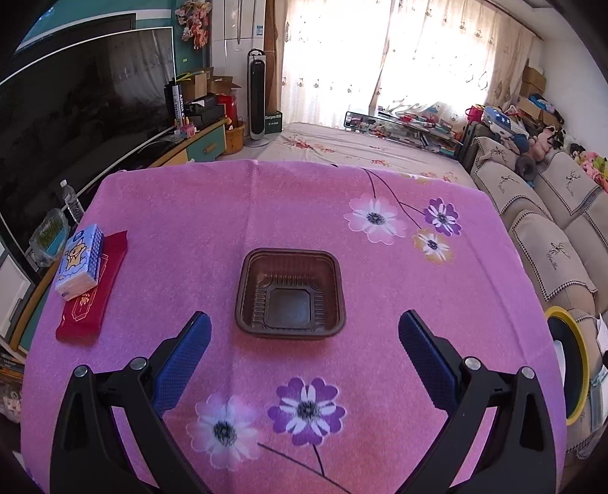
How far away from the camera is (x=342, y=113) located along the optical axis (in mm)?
2239

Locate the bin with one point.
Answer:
(570, 365)

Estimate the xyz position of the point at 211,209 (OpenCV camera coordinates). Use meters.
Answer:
(-0.095, -0.043, 0.233)

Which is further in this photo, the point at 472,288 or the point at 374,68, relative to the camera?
the point at 374,68

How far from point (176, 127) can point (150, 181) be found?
1534mm

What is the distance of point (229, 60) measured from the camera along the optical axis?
60.26 inches

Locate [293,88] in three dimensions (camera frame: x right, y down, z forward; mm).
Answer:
(-83, -1764, 2109)

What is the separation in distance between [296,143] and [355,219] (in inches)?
65.05

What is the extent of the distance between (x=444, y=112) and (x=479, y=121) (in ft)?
1.49

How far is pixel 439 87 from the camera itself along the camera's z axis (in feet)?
5.66

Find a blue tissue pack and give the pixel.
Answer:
[78,262]

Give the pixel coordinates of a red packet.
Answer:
[93, 293]

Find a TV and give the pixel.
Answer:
[76,114]

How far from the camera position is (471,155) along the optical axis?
1.66 meters

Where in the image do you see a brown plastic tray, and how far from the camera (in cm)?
[291,293], 17.9 cm

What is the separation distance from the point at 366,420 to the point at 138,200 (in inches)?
12.58

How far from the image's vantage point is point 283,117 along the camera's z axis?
2339 mm

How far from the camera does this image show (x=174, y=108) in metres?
1.26

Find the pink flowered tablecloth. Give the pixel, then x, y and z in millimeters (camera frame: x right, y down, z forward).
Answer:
(228, 213), at (-76, -38, 232)

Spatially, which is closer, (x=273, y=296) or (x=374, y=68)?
(x=273, y=296)

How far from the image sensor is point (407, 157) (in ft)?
5.60

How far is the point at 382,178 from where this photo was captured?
27.0cm

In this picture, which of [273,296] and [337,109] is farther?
[337,109]
